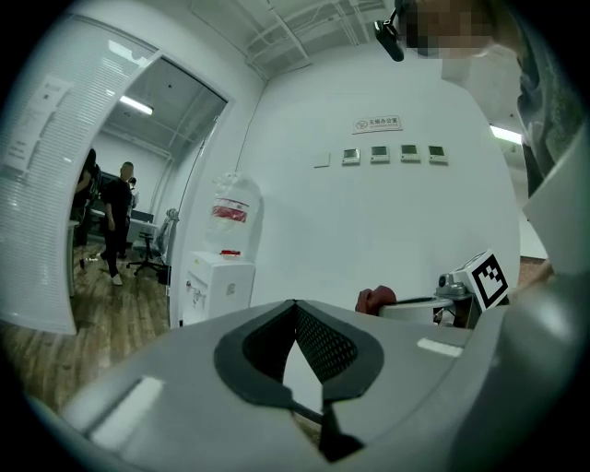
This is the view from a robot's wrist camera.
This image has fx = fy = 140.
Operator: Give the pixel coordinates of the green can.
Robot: I can't tell, because I don't see any green can.
Operator: How far does the camera sit from the dispenser (cm)?
Robot: 57.2 cm.
Operator: Compute the depth of the point at (x=279, y=289) in camera coordinates. I need it in cm.
Robot: 68.6 cm.
Operator: how far apart the point at (x=253, y=163) and the point at (x=401, y=163)
I need it in cm.
Robot: 96.4 cm.
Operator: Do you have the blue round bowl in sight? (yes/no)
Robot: No.
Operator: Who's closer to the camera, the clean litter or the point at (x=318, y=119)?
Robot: This photo doesn't show any clean litter.
